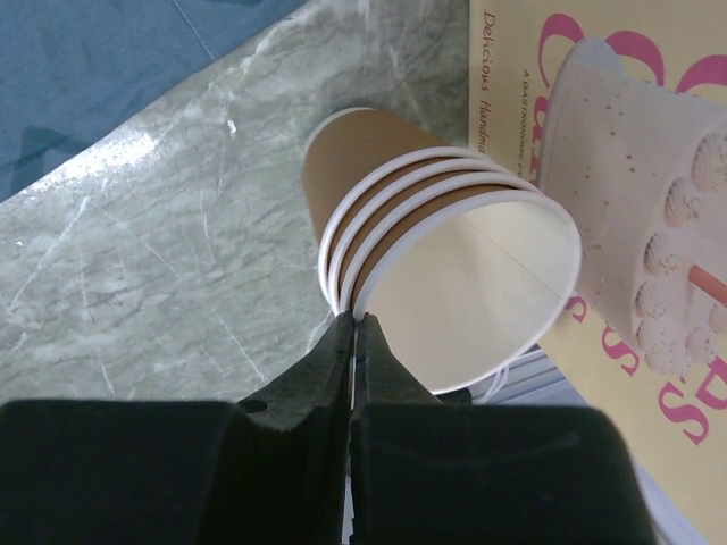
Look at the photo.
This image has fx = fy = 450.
Forward distance along the gripper's pointing direction, fingertips to the blue cloth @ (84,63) in centimetres? Round it.
Answer: 11
Quick one: lateral offset from the jaws to the blue cloth in centimetres? Round it.
Answer: 12 left
